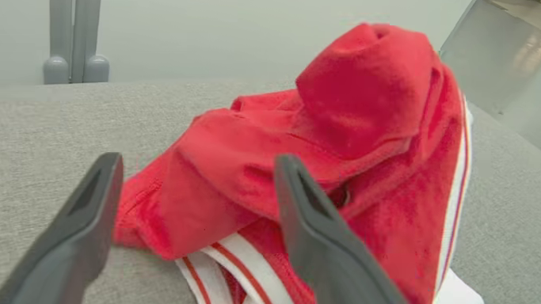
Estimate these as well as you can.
<question>What's the length of the vector from the garment located at x=361, y=103 to the spot at pixel x=32, y=128?</question>
<answer>232 mm</answer>
<question>If I drew a straight line from the spot at pixel x=310, y=108 to the spot at pixel x=481, y=163, how long would it be?</question>
<answer>364 mm</answer>
<question>Estimate how far from the lens the spot at pixel x=534, y=5 is.</question>
<answer>4315 mm</answer>
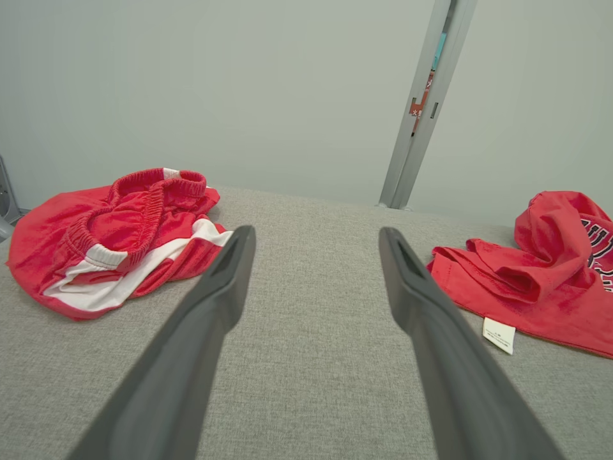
<question>What's the length of the vector from the spot at pixel x=497, y=276 to the shorts located at x=109, y=236?</question>
<answer>364 mm</answer>
<question>If I drew a straight line from the spot at pixel x=131, y=133 to the spot at pixel x=436, y=403, how long would it be?</question>
<answer>817 mm</answer>
<question>Estimate how far from the lens the shorts located at x=109, y=236 is.</question>
<answer>248 mm</answer>
